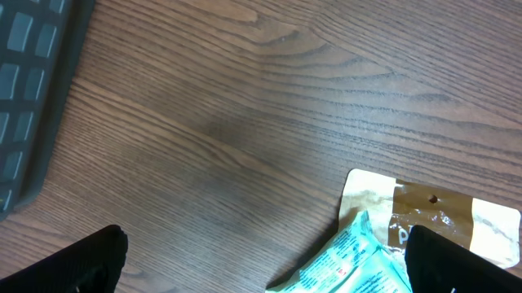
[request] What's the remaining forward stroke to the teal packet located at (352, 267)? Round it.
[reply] approximately 3 inches
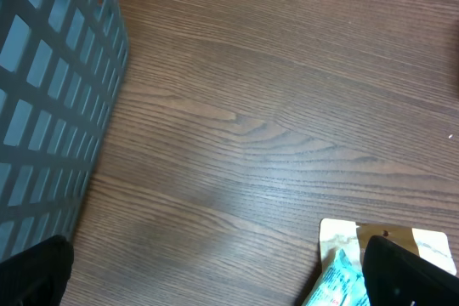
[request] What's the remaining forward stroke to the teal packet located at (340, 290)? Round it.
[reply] approximately 5 inches
